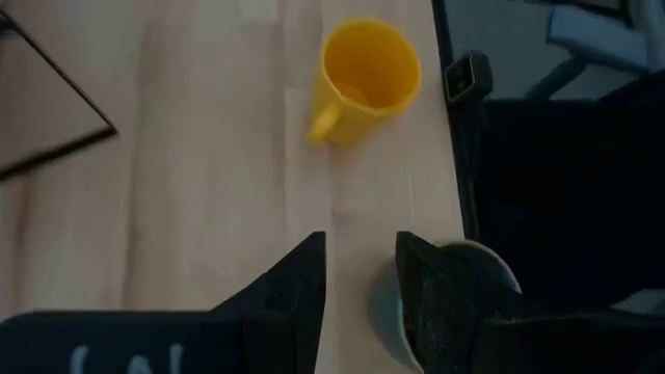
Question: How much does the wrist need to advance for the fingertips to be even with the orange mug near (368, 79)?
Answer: approx. 268 mm

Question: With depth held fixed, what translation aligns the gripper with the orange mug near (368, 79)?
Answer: right 23 mm / up 44 mm

